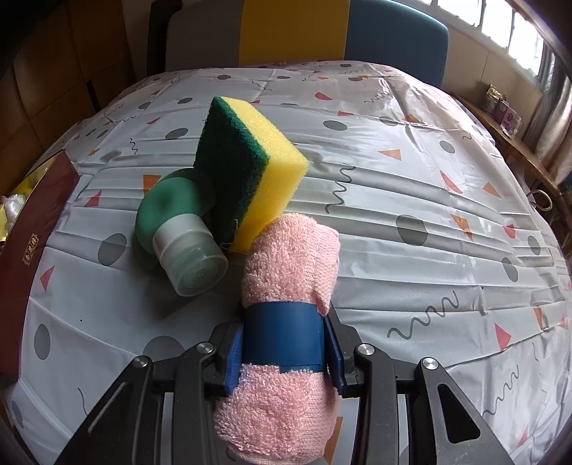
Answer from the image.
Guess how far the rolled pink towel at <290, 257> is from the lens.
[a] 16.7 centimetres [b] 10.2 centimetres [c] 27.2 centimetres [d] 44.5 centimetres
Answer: b
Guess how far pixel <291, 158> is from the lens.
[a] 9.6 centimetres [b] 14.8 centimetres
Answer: a
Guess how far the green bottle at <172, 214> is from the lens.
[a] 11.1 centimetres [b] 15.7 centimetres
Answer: a
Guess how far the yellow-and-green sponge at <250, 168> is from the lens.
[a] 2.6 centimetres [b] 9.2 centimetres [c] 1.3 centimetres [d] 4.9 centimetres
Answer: b
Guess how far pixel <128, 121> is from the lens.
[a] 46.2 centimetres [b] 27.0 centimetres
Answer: b
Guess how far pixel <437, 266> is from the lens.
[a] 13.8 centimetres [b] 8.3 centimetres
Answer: a
